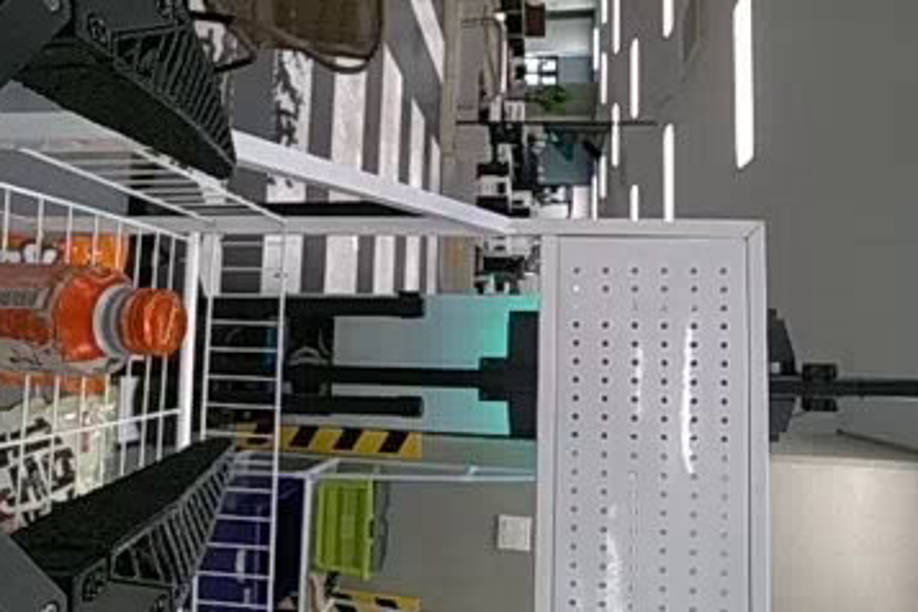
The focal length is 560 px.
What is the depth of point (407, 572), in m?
2.11
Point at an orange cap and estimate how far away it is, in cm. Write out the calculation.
Location: (155, 322)
Endpoints: (154, 289), (154, 356)
Apparent size = 356 - 289 = 67 px
Actual size ~ 3.7 cm
Distance = focal length * actual size / apparent size = 560 * 3.7 / 67 = 30.9 cm
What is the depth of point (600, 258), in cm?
49.2
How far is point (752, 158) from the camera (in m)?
3.71
